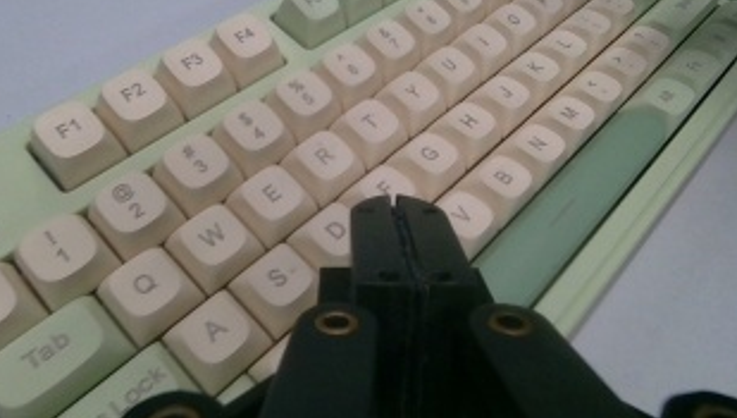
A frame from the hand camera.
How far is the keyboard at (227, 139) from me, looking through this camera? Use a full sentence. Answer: The distance between the lens and the keyboard at (227, 139) is 13.7 cm.
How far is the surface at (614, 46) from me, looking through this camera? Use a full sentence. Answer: The distance between the lens and the surface at (614, 46) is 19.5 cm.
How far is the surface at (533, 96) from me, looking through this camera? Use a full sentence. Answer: The distance between the lens and the surface at (533, 96) is 17.3 cm.
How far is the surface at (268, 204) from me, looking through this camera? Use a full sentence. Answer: The distance between the lens and the surface at (268, 204) is 13.1 cm.
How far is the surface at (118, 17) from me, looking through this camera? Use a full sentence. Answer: The distance between the lens and the surface at (118, 17) is 20.8 cm.
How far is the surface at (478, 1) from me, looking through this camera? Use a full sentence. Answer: The distance between the lens and the surface at (478, 1) is 18.7 cm.
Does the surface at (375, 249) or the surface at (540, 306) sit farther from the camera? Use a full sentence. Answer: In terms of distance to the camera, between the surface at (375, 249) and the surface at (540, 306) the larger belongs to the surface at (540, 306).
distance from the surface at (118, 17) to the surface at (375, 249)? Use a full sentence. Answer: The straight-line distance between the surface at (118, 17) and the surface at (375, 249) is 18.5 cm.
